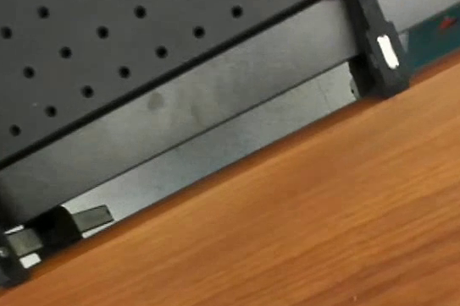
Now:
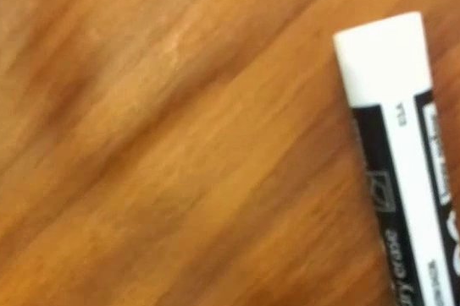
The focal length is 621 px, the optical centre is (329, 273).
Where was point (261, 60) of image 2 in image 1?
out of view
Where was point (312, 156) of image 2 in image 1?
out of view
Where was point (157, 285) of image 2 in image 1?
out of view
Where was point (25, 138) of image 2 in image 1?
[409, 250]
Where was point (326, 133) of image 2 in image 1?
out of view
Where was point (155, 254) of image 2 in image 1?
out of view
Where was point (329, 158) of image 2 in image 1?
out of view
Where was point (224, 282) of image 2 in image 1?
out of view
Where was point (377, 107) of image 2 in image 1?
out of view
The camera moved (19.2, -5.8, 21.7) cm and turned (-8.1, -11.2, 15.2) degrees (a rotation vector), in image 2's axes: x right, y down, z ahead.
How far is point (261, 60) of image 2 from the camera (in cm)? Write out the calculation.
Match in image 1: out of view, so can't triangulate
Depth ≈ 14.7 cm
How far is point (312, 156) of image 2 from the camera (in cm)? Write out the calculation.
Match in image 1: out of view, so can't triangulate
Depth ≈ 15.4 cm
